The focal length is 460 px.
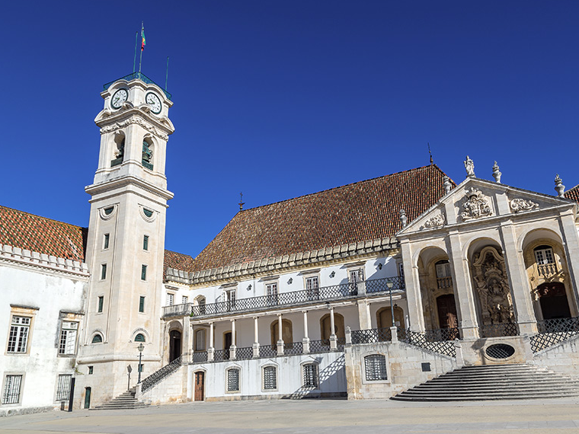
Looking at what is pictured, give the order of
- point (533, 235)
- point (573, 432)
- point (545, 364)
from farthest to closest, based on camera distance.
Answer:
1. point (533, 235)
2. point (545, 364)
3. point (573, 432)

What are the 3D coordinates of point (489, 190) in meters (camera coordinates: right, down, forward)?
(10.43, -1.37, 23.39)

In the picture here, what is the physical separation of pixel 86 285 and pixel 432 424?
25.8 meters

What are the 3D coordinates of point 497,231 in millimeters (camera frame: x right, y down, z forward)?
(10574, 722, 22820)

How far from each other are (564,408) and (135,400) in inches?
859

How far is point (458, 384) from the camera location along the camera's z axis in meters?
18.3

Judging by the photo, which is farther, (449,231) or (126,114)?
(126,114)

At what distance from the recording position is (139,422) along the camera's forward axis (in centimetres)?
1608

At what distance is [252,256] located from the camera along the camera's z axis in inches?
1375

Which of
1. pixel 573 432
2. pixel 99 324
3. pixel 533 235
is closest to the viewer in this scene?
pixel 573 432

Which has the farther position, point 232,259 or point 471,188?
point 232,259

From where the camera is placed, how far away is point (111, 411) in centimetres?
2449

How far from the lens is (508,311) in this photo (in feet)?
79.0

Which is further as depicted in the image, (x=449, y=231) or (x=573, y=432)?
(x=449, y=231)

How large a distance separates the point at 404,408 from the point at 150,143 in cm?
2689

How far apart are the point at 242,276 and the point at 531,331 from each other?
1924cm

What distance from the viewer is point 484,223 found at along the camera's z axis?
23049 millimetres

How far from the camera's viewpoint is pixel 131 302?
29.6 metres

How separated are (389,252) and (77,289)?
19972 millimetres

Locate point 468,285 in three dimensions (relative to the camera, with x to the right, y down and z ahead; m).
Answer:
(8.98, 3.47, 22.56)

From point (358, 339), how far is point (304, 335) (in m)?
4.93

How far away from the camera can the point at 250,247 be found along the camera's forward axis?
119 ft

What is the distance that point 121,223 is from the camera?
30623mm
